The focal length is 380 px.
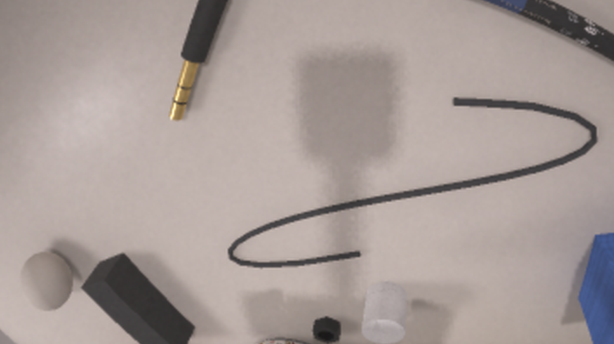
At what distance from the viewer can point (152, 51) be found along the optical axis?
15.1 centimetres

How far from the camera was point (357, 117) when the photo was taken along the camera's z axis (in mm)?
148

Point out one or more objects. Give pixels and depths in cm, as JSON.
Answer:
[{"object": "pencil", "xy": [567, 26], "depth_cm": 10.0}, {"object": "cap", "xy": [385, 313], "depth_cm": 17.3}, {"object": "nut", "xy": [327, 325], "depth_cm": 21.2}, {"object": "plug", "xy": [200, 39], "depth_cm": 13.4}]

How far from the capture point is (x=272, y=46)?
14.0 cm

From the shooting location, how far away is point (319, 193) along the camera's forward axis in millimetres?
171

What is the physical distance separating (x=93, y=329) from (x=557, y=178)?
0.399m

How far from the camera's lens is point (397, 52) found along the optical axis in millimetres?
131

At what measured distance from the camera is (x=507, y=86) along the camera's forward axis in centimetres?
12.6

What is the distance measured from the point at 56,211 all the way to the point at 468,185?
25.6cm

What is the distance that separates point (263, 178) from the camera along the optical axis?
17.3 cm

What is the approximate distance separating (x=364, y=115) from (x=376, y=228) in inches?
2.24

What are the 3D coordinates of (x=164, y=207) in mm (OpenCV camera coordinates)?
(-78, 18, 198)

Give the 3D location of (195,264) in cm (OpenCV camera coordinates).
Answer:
(-6.8, 5.4, 21.8)

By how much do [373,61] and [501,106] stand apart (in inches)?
2.00

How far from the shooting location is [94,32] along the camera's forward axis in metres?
0.151
